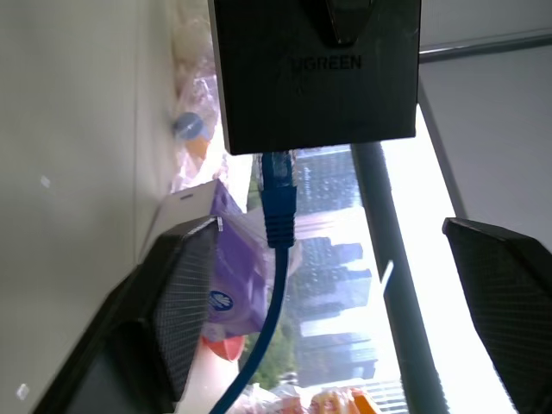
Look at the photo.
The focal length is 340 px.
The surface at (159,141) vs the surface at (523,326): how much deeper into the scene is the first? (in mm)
255

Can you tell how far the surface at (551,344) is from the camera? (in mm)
64

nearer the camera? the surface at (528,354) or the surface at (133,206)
surface at (528,354)

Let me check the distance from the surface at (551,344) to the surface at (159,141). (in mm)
317

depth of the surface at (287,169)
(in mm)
104

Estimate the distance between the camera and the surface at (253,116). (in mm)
93

